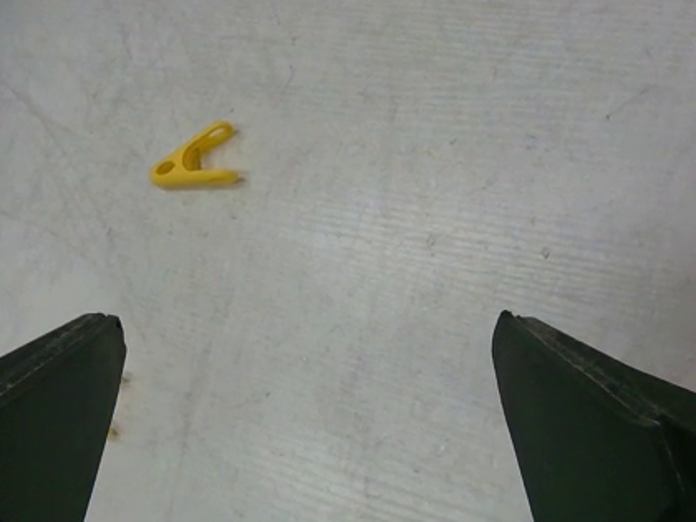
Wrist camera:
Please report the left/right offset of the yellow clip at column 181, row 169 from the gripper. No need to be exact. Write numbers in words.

Three inches to the left

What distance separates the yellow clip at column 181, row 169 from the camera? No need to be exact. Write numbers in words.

Fourteen inches

